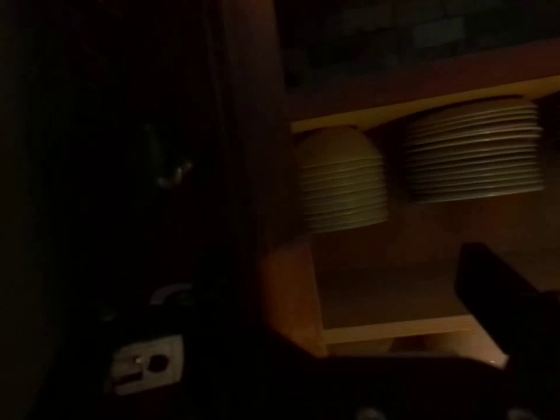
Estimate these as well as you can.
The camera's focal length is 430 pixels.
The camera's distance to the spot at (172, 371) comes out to 4.6 inches.
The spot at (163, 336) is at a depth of 4.4 inches.
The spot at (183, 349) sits 4.4 inches from the camera.
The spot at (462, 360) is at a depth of 3.8 inches.
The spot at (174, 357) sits 4.5 inches from the camera.
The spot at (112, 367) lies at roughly 3.5 inches from the camera.
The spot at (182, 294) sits 4.5 inches from the camera.
